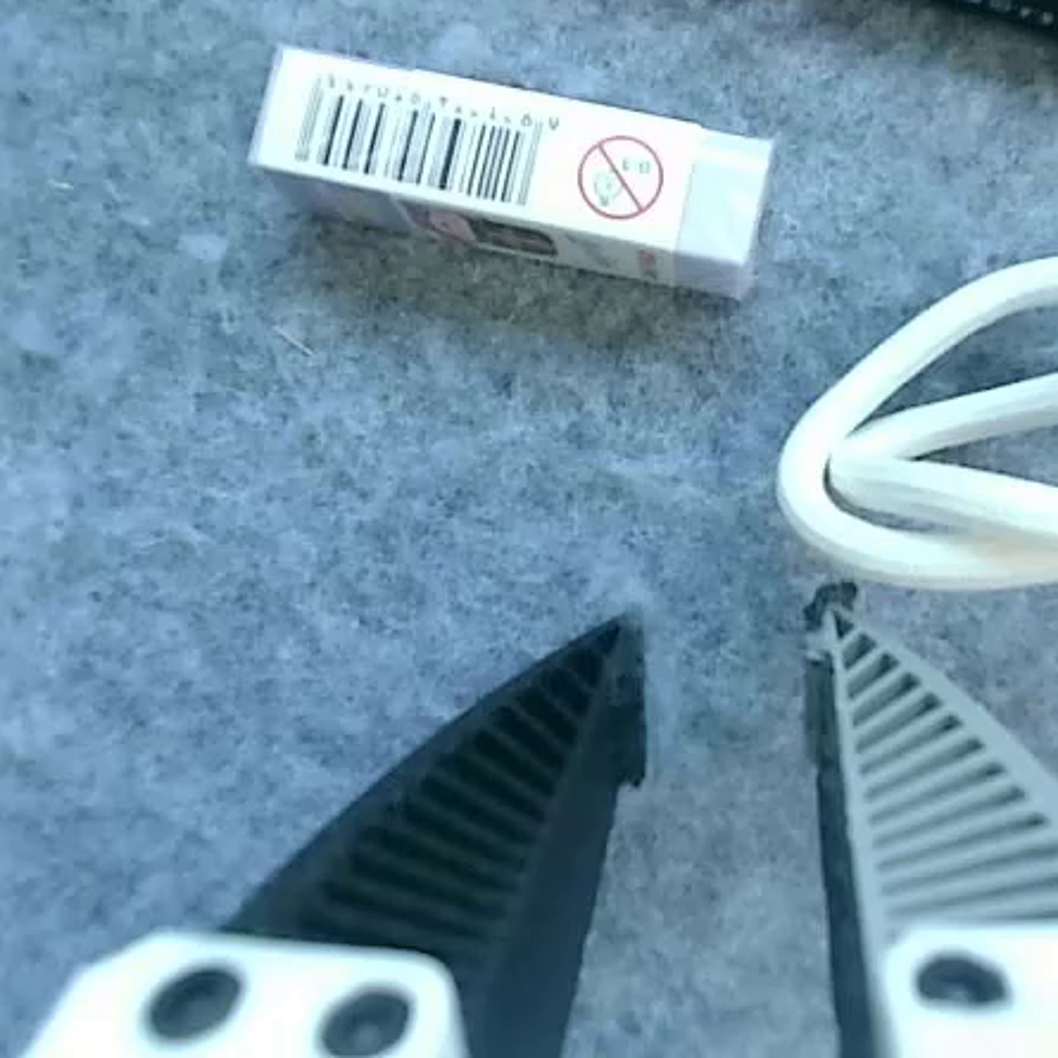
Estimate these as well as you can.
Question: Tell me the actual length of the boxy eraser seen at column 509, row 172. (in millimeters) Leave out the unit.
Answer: 59

